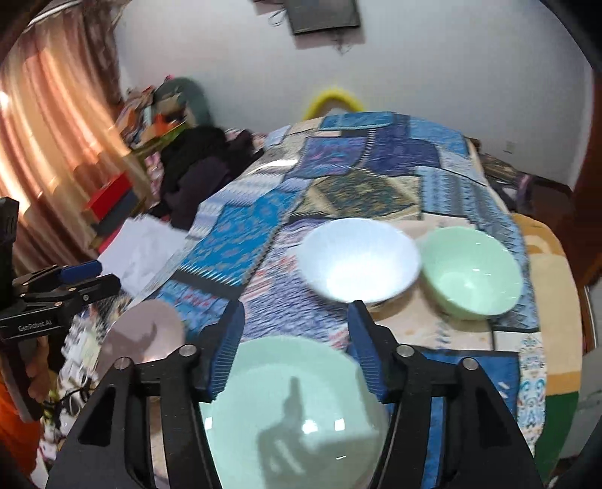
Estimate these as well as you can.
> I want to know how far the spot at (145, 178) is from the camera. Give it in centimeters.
about 143.7 cm
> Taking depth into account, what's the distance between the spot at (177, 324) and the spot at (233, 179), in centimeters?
about 58.1 cm
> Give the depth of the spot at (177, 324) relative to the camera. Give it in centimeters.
about 24.7 cm
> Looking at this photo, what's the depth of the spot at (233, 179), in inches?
about 28.6 in
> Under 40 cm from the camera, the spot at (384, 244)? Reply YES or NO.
YES
